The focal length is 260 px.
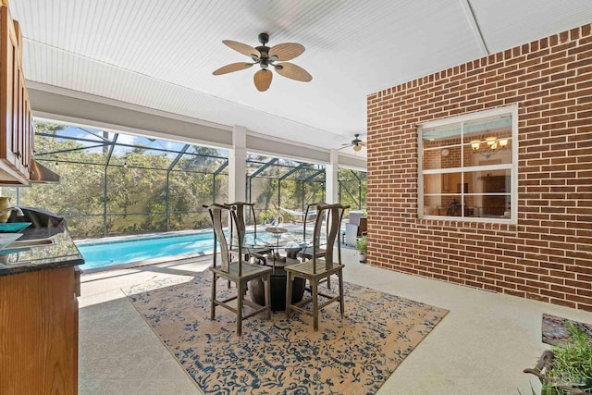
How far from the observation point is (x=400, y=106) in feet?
13.2

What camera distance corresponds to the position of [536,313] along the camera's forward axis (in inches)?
103

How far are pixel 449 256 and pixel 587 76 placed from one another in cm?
240

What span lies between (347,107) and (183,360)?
15.7 ft

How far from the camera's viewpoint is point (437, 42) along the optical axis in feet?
9.60

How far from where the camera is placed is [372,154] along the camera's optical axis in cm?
436

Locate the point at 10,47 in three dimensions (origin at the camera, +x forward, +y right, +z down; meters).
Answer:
(1.38, -1.54, -0.81)

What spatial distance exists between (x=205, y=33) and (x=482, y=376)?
3852 mm

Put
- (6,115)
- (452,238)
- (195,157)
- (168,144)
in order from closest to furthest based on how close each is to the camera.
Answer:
(6,115), (452,238), (168,144), (195,157)

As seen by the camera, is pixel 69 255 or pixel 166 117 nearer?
pixel 69 255

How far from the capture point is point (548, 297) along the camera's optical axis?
9.29 feet

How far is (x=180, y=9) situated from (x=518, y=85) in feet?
12.3

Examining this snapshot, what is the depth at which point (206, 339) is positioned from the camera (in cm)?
217

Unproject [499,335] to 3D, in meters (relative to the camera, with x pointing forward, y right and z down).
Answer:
(2.21, 1.75, 1.19)

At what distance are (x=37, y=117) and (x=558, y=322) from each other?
6752 mm

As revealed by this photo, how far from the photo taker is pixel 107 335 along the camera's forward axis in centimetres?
223

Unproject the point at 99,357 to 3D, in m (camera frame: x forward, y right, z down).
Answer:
(1.92, -1.47, 1.19)

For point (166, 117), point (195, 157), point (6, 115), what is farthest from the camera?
point (195, 157)

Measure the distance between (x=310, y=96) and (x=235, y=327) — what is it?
3.80 meters

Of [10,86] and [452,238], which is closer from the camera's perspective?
[10,86]

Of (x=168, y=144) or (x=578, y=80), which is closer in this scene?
(x=578, y=80)

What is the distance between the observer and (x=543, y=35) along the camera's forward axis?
2.79m

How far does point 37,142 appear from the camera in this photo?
25.6 feet
